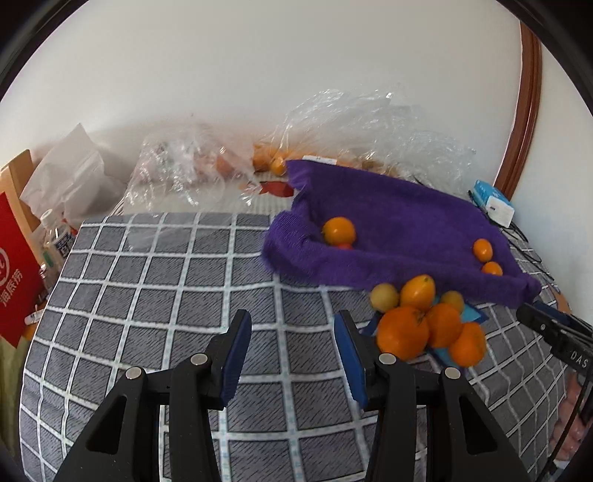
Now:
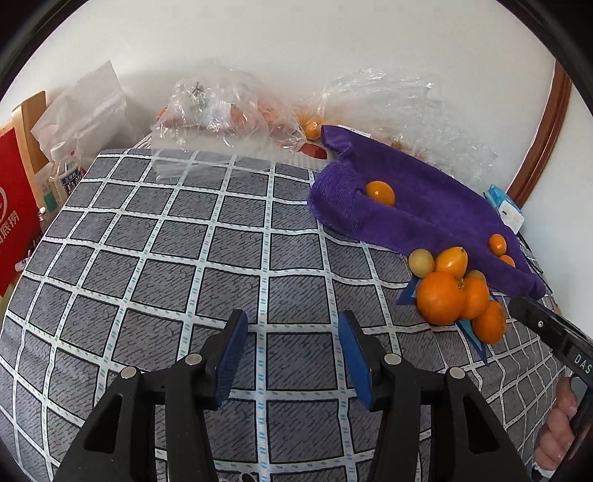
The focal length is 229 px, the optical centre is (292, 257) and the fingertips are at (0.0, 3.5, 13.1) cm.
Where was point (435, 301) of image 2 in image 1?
[393, 340]
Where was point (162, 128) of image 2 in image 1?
[132, 194]
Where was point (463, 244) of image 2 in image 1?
[429, 270]
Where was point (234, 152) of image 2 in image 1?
[198, 210]
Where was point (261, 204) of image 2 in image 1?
[222, 262]
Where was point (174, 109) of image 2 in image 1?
[140, 173]
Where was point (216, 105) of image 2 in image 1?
[179, 161]
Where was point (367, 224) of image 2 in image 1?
[320, 269]
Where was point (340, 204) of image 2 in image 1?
[290, 256]
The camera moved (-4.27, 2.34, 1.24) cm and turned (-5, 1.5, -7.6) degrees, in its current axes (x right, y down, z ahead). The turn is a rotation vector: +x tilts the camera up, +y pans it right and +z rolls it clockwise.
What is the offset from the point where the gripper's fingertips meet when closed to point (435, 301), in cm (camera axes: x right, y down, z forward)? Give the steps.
Match in image 1: (393, 340)
Lens distortion: too large to triangulate
Depth by eye ≈ 13.5 cm
Right of the camera ≈ 10.0 cm
Down from the camera ≈ 3.1 cm
From the fingertips = (right, down, depth) - fingertips = (10.0, 3.1, 13.5) - (0.0, 3.5, 13.1) = (10.0, -0.4, 0.4) cm
Is that point where the fingertips would close? no
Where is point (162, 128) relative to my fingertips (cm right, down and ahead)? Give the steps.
Match in image 1: (132, 194)
Lens distortion: too large to triangulate
Depth by eye ≈ 19.2 cm
Right of the camera ≈ -14.4 cm
Down from the camera ≈ -14.2 cm
From the fingertips = (right, down, depth) - fingertips = (-14.4, -14.2, 19.2) - (0.0, 3.5, 13.1) = (-14.4, -17.7, 6.1) cm
Is that point where the fingertips would close? no
